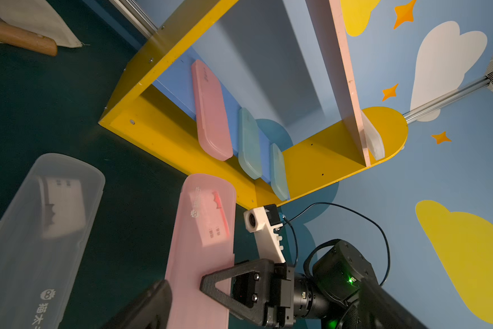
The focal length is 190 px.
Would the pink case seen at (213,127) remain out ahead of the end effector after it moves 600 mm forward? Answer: No.
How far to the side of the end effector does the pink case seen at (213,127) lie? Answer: Best guess: 9.3 cm to the left.
